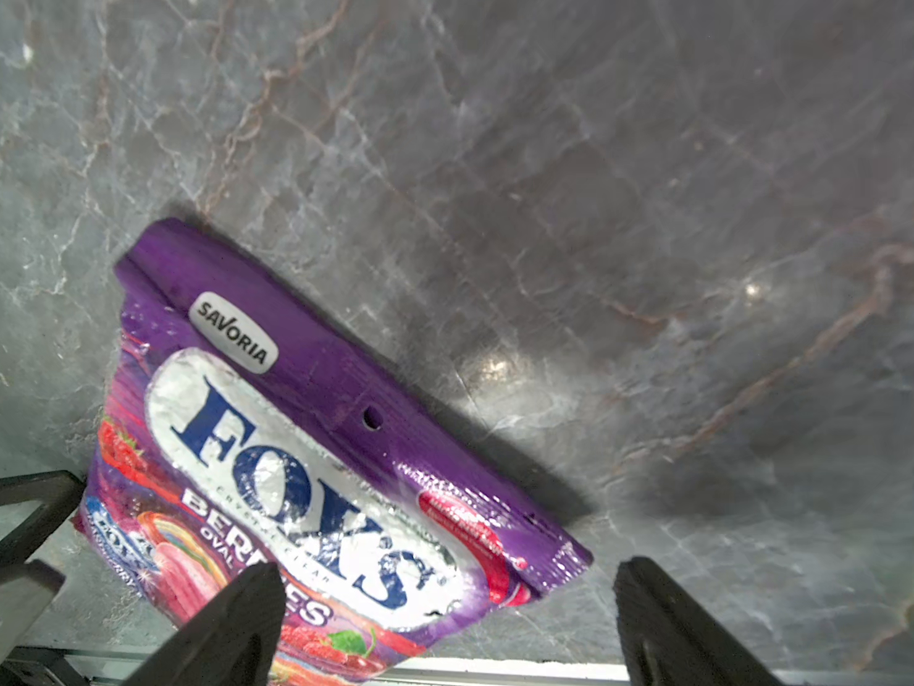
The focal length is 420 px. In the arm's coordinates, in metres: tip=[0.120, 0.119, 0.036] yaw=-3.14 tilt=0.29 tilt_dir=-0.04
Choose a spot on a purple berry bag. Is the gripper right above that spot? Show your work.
Purple berry bag: pixel (270, 452)
Spot straight below the gripper: (466, 544)
Gap right in the picture: about -0.052 m
Gap up in the picture: about 0.020 m
Picture right, in the arm's axes = (cos(yaw), sin(yaw)) = (cos(-3.14), sin(-3.14)) = (-1.000, -0.002)
Picture up, in the arm's axes = (-sin(yaw), cos(yaw)) = (0.002, -1.000)
Move = gap right * picture right + gap up * picture up = -0.052 * (-1.000, -0.002) + 0.020 * (0.002, -1.000) = (0.052, -0.020) m
New position = tip + move = (0.120, 0.119) + (0.052, -0.020) = (0.172, 0.099) m
Distance to move = sqrt(0.052^2 + (-0.020)^2) = 0.056 m
Lined up (within 0.02 m)? 0.056 >= 0.02, so no
